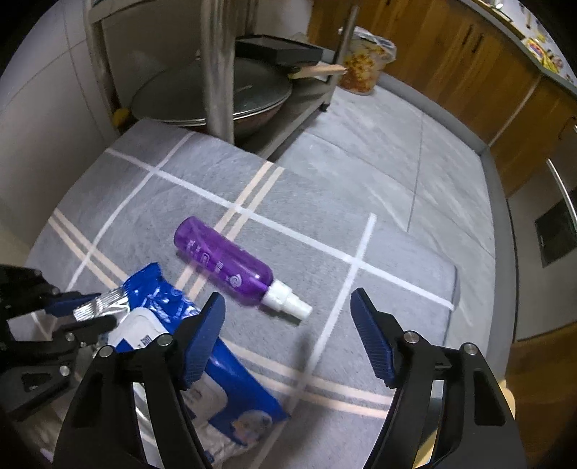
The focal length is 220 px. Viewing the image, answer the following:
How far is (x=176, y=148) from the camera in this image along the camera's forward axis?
236mm

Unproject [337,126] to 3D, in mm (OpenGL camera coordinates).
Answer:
(164, 383, -677)

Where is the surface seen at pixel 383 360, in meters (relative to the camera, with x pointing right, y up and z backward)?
(0.034, -0.044, -0.066)

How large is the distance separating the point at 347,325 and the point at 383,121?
0.878 metres

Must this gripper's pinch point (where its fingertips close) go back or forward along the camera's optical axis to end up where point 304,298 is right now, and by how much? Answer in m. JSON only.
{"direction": "forward", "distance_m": 0.059}

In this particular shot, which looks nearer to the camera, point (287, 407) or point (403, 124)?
point (287, 407)

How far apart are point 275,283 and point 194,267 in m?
0.077

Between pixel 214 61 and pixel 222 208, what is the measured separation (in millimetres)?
159

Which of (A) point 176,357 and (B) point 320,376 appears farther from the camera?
(B) point 320,376

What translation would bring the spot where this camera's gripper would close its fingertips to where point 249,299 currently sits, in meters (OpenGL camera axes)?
(-0.035, -0.015, -0.052)

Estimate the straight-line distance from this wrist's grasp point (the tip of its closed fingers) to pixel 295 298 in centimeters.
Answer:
3.8

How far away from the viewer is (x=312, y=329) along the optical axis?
177mm

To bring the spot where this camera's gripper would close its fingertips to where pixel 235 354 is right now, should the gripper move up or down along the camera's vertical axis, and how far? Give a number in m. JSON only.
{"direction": "down", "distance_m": 0.057}

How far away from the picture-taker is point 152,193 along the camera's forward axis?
207 mm

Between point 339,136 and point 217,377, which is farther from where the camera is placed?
point 339,136

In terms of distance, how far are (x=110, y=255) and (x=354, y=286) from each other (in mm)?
245

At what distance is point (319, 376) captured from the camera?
0.160 meters

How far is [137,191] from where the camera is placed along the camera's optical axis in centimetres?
20.5

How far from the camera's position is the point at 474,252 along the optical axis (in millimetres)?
551

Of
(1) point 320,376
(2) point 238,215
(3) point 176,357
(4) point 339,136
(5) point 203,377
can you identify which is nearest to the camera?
(3) point 176,357

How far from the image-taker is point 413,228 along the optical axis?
538 mm

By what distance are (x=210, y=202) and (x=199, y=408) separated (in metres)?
0.188

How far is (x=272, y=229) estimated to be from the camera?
212 mm

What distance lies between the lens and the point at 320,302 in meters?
0.188

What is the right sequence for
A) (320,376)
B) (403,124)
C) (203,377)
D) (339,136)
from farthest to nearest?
(403,124)
(339,136)
(320,376)
(203,377)

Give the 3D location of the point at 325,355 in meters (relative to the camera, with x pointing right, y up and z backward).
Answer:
(0.031, -0.098, -0.168)

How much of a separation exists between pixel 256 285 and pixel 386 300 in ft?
0.412
